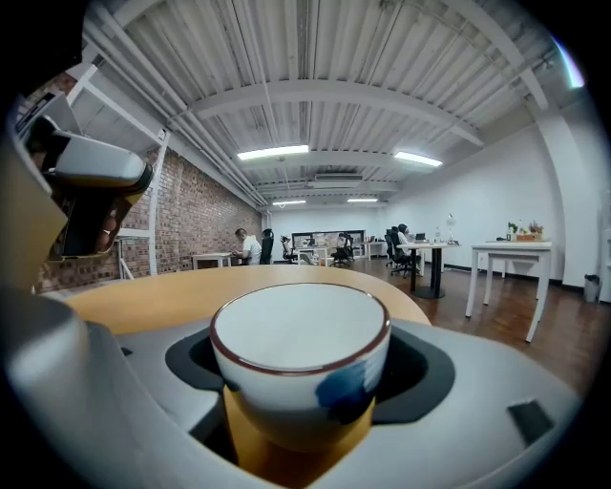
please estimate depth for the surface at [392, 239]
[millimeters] 2655 millimeters
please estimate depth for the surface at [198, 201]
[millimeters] 2083 millimeters
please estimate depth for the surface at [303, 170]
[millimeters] 3550 millimeters
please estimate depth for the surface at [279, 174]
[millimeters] 3669 millimeters
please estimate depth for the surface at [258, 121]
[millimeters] 1820 millimeters
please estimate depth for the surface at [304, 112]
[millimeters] 1721 millimeters
